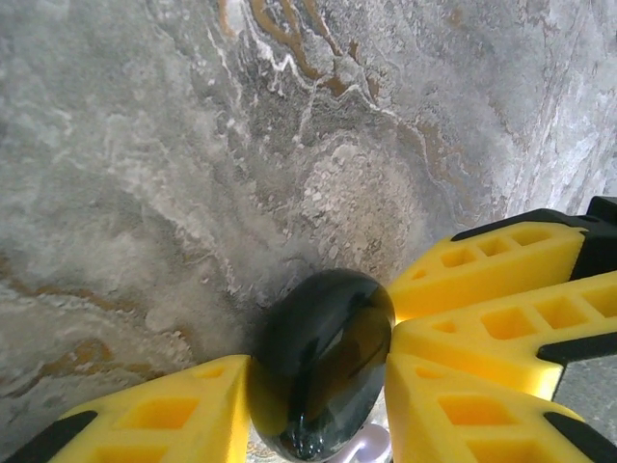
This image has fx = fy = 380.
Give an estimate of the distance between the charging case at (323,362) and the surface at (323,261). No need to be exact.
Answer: Around 31 millimeters.
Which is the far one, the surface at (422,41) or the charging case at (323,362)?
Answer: The surface at (422,41) is farther.
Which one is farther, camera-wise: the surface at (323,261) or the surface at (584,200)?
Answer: The farther one is the surface at (584,200).
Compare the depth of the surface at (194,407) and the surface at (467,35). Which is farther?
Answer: The surface at (467,35) is the farther one.
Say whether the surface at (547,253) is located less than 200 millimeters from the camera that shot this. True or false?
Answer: true
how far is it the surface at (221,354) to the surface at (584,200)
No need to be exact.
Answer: Best guess: 449 millimeters.
